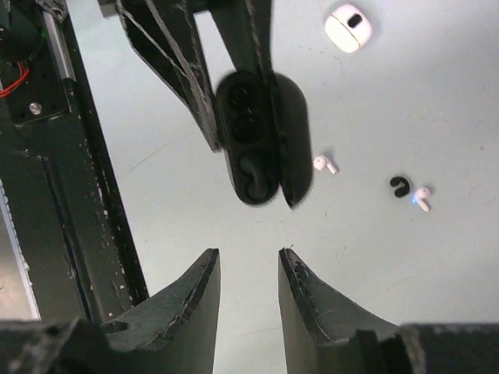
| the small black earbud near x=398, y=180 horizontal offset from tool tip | 7.2 in right. |
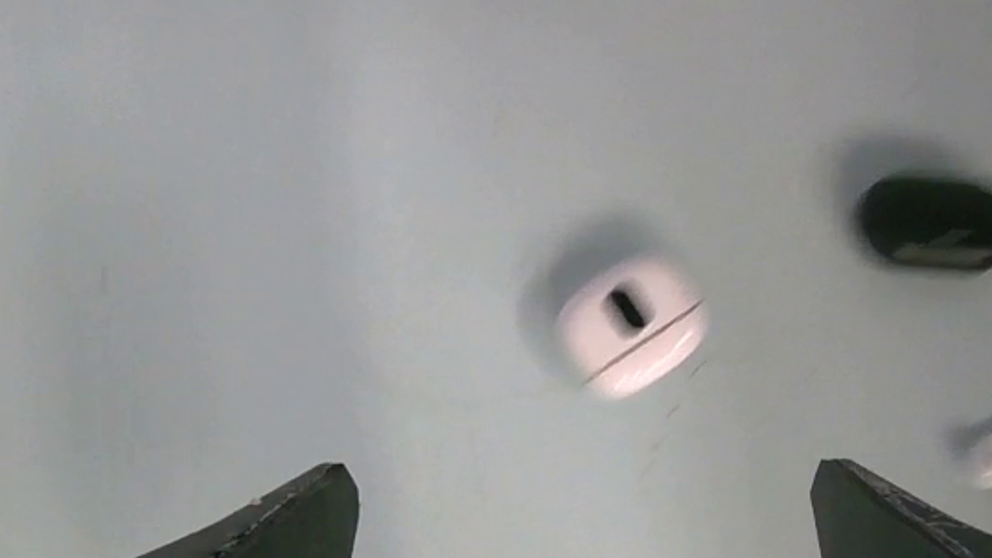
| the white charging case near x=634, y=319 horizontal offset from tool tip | 0.7 in right. |
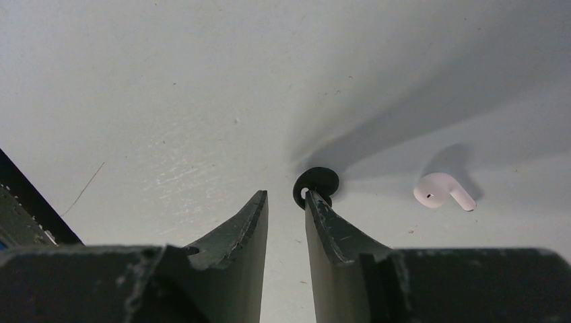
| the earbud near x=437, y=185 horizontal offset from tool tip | 2.8 in right. |
